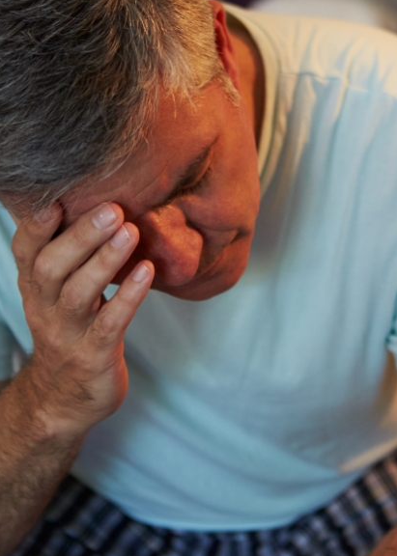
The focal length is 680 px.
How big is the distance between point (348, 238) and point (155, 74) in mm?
437

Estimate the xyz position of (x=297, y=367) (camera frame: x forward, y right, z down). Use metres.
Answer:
(1.04, 0.15, 0.13)

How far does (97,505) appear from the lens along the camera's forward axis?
1.25 meters

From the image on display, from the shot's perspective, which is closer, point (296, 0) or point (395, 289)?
point (395, 289)

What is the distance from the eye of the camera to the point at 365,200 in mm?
954

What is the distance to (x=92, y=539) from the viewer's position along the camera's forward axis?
3.99ft

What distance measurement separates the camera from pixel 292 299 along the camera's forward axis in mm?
1015

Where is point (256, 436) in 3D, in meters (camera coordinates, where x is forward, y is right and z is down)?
(1.11, 0.09, 0.26)

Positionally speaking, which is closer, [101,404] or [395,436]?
[101,404]

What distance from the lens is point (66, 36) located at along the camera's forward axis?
1.93 feet

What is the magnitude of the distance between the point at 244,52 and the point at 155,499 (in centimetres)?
76

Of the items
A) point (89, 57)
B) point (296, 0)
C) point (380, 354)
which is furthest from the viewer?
point (296, 0)

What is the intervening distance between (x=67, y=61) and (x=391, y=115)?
52cm

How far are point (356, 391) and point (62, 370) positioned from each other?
19.1 inches

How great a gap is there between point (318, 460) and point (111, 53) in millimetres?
804

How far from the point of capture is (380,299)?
39.1 inches

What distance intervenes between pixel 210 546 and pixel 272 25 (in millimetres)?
887

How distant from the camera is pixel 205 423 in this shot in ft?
3.61

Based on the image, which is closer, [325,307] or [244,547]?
[325,307]

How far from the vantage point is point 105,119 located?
2.05 ft

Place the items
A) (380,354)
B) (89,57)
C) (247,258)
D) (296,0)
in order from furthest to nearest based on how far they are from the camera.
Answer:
1. (296,0)
2. (380,354)
3. (247,258)
4. (89,57)

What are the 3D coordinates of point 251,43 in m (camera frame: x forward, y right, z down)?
(1.00, 0.08, -0.34)

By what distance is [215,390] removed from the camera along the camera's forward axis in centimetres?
107
